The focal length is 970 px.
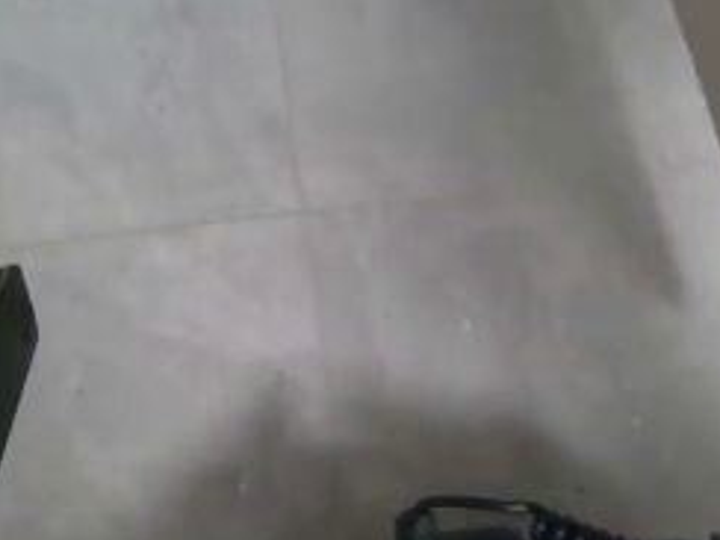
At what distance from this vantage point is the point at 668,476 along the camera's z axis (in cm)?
76.0

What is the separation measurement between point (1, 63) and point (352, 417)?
37.9 centimetres

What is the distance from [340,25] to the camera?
764mm

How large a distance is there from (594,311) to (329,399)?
223 millimetres

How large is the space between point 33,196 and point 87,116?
0.073 meters

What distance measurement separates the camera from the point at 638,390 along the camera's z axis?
763mm

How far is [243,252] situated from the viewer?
0.737 meters

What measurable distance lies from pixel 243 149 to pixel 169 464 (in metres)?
0.248

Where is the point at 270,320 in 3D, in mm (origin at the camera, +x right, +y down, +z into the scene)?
(-71, 40, 729)

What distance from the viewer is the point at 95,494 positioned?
0.691 meters

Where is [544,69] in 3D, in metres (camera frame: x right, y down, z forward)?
(0.144, -0.158, 0.784)

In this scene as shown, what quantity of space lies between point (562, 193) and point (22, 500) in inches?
18.79

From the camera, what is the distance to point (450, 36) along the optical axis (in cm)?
77.5

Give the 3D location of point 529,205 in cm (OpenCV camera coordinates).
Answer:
(13.2, -5.0, 77.2)

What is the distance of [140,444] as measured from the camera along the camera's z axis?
701mm

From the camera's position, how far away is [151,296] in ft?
2.371

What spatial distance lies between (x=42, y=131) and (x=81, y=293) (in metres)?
0.128

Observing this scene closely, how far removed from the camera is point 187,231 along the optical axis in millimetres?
735
